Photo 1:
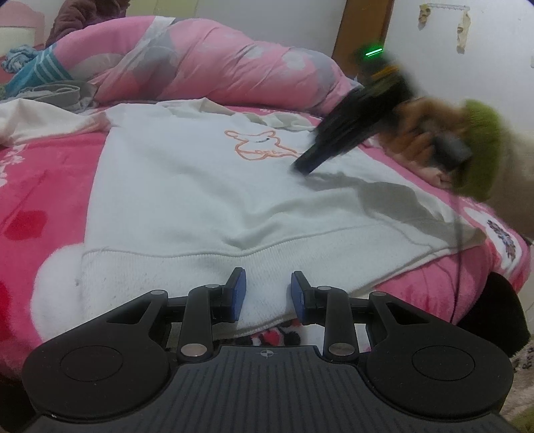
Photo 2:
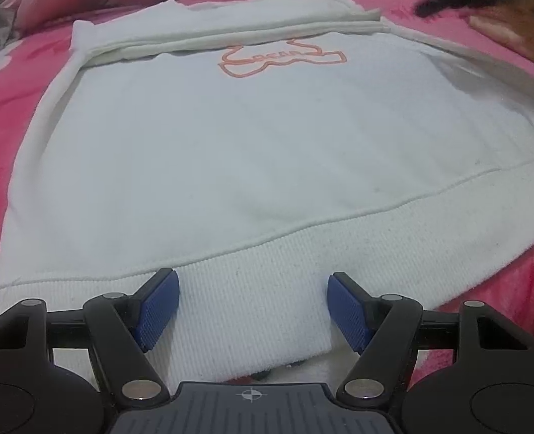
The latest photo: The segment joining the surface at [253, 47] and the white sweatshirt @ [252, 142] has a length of 8.3 inches.
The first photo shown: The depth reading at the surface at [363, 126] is 10.0 inches.
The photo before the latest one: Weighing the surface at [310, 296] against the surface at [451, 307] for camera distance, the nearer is the surface at [310, 296].
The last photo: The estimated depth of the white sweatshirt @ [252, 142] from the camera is 9.3 inches.
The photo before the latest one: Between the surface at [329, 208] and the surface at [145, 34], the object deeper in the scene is the surface at [145, 34].
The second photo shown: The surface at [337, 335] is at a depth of 5.7 inches.
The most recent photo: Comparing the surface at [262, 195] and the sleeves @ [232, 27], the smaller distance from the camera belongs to the surface at [262, 195].
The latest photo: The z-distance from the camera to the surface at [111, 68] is 13.8 inches.
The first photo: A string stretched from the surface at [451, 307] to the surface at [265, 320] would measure 7.7 inches.
